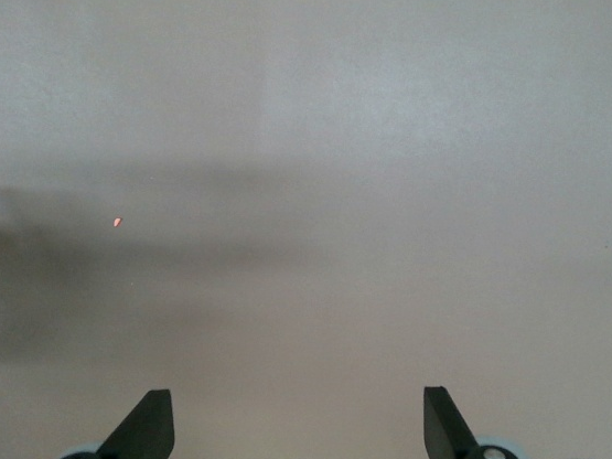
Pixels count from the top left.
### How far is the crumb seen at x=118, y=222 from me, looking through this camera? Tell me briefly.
I'd say 22.0 inches.

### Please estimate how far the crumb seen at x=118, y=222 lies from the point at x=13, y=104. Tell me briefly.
Looks like 7.2 inches.

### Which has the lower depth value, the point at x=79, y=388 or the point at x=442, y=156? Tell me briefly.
It looks like the point at x=442, y=156 is nearer.

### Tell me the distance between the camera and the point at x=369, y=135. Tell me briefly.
Close to 20.7 inches.

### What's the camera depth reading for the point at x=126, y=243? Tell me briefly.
Around 22.3 inches.

